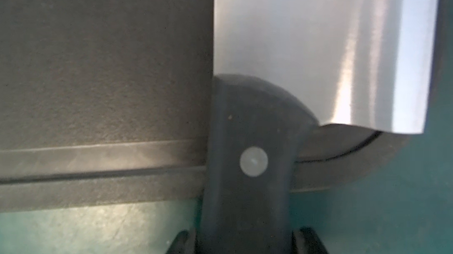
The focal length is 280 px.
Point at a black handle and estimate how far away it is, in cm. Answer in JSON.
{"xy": [263, 124], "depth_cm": 8.5}
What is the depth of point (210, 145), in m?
0.087
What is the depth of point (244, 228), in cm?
8.1
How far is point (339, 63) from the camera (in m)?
0.093
